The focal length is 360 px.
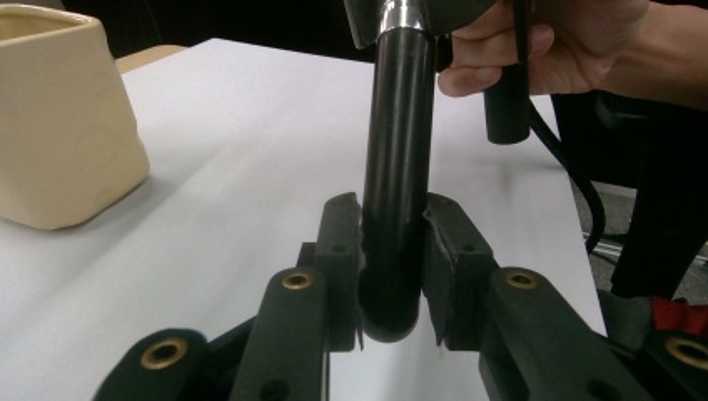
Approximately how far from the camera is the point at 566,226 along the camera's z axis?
0.26m

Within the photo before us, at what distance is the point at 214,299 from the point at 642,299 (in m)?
0.35

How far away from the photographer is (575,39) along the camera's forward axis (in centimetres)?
19.5

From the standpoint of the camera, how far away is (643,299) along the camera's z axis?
1.029 ft

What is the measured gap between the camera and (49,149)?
0.621ft

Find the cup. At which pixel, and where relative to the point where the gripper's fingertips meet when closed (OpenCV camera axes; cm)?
[57,126], offset (-16.7, -4.6, 7.7)

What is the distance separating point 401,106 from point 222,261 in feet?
0.54

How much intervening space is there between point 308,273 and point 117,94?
0.21 meters

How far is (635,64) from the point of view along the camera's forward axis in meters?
0.23

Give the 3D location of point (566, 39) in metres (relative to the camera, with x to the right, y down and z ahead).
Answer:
(0.118, -0.089, 0.197)

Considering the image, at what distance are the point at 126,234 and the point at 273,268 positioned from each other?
0.10m

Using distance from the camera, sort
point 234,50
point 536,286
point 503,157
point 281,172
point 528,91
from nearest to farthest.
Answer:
point 536,286 → point 528,91 → point 281,172 → point 503,157 → point 234,50

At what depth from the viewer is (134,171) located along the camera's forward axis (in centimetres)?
24.6

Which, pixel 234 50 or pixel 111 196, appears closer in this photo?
pixel 111 196

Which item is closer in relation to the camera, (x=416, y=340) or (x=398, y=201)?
(x=398, y=201)

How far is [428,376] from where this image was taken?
16.7 centimetres

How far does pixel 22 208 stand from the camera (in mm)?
202

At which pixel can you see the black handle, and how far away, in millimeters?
[399,167], 86 millimeters

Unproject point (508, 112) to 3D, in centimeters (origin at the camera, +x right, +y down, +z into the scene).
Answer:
(9.1, -5.1, 21.1)
